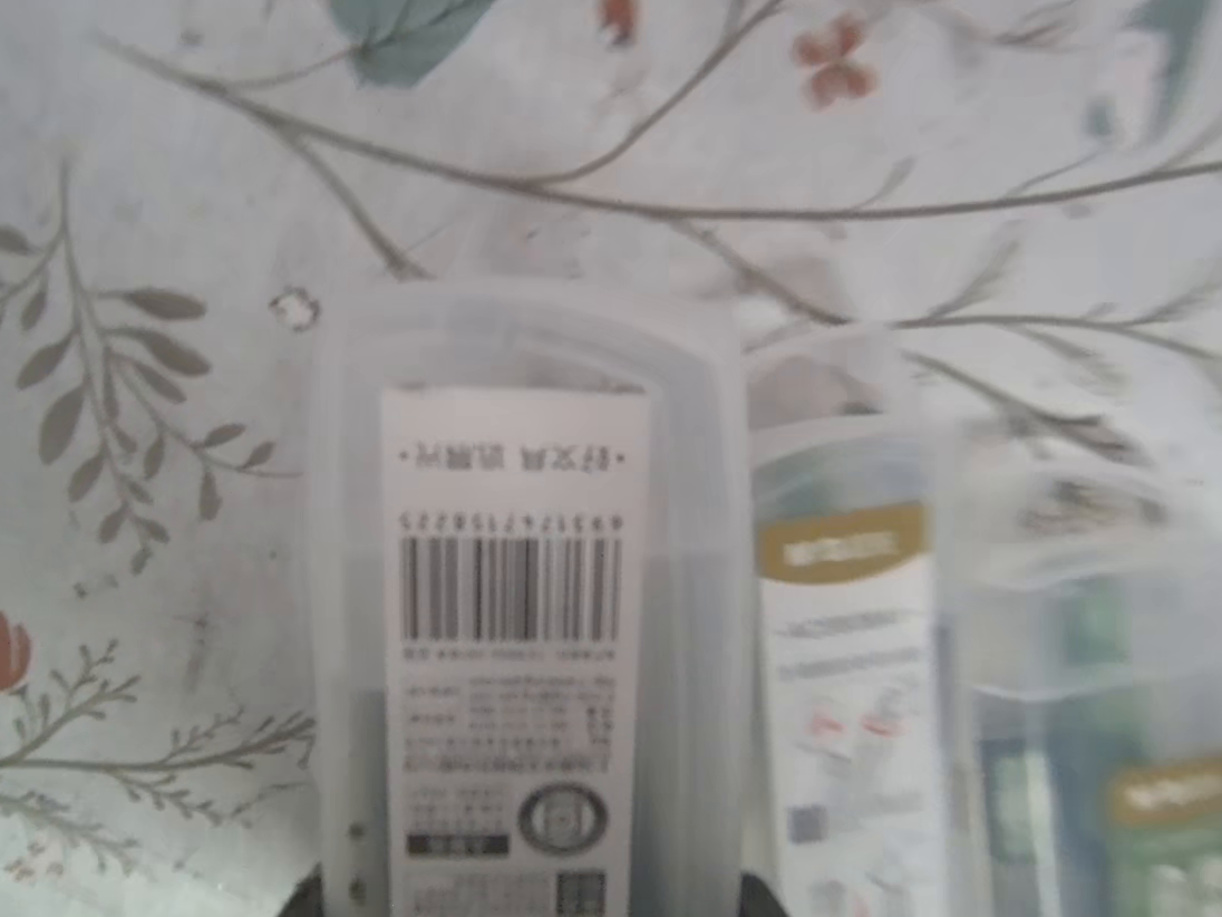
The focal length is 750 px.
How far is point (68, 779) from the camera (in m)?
0.113
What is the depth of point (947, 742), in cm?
9.7
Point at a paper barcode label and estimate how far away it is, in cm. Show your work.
Location: (490, 589)
Edges: (400, 577), (621, 577)
Size in the image = 621 - 400 = 221 px
Physical size ≈ 2.2 cm
Distance from the camera = focal length × physical size / size in the image = 750 × 2.2 / 221 = 7.5 cm
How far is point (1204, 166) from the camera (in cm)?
11.0
